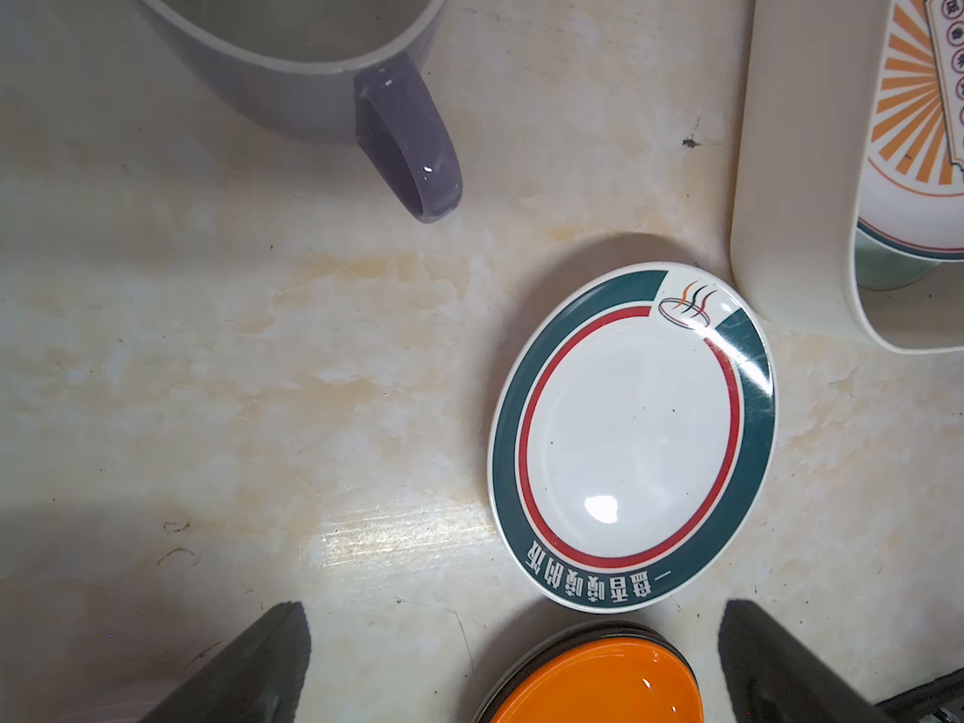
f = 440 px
Tell me the sideways offset of the teal-rimmed white plate at (630, 440) relative to the end effector. [centimeters] Digits only. Positive means right.
7
Could you say whether the orange plate at (589, 715) or the black plate at (494, 699) is closer to the end effector tips?
black plate
How deep is the teal-rimmed white plate at (630, 440) relative to the fingertips, in the gripper's pointing direction? [centimeters] Digits only.
15
